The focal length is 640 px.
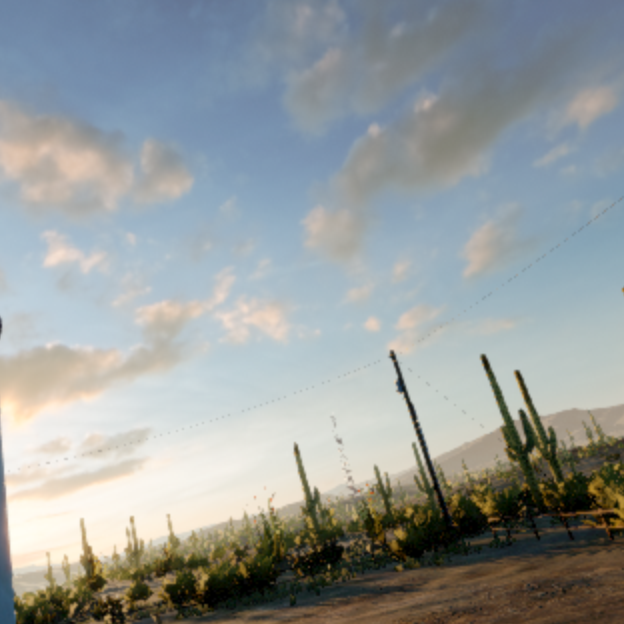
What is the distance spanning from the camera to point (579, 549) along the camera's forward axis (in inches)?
796

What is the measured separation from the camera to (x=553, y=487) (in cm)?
4377

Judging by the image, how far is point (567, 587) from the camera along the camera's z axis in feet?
43.8

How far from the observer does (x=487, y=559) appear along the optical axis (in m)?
22.5

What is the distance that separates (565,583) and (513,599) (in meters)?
1.69

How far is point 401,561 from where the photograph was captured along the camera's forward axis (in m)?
27.0

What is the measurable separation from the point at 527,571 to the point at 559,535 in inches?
319

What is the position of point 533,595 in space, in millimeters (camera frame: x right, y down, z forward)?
(4101, 5321, 12865)

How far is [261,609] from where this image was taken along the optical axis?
2234cm

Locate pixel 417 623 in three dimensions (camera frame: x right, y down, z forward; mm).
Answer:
(1872, 5751, 12476)

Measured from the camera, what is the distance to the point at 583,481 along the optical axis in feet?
159

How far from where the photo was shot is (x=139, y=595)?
1542 inches

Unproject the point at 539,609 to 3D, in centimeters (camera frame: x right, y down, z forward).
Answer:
(369, 489, 1129)

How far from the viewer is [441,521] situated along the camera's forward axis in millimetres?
29954
